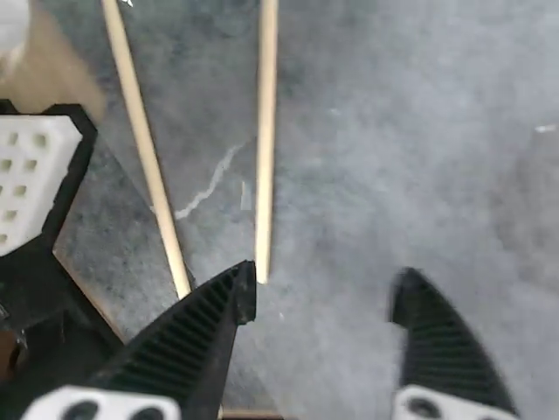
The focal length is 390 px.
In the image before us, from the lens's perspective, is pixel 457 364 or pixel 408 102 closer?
pixel 457 364

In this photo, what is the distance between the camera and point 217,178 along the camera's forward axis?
0.162 meters

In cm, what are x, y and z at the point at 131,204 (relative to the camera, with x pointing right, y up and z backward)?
(-6.5, 0.3, -16.5)

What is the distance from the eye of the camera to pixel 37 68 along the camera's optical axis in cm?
15.0

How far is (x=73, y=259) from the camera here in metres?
0.171

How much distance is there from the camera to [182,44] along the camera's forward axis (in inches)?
5.79

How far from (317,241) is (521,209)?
86 millimetres

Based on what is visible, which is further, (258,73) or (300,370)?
(300,370)

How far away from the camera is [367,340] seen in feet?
0.606

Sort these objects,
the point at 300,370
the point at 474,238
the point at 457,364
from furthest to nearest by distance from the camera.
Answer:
the point at 300,370 > the point at 474,238 > the point at 457,364

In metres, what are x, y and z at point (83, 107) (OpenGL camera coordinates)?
(-0.079, 0.040, -0.154)

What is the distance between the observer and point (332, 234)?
0.169 m

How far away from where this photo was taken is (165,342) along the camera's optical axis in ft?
0.297

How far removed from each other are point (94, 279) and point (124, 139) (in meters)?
0.064

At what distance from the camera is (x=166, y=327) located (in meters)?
0.094

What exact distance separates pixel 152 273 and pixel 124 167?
0.156ft

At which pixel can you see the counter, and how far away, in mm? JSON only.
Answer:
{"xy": [437, 130], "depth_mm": 157}

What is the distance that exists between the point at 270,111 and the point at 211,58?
0.029 m

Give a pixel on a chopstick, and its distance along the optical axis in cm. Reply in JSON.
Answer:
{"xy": [265, 130], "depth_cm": 15.4}
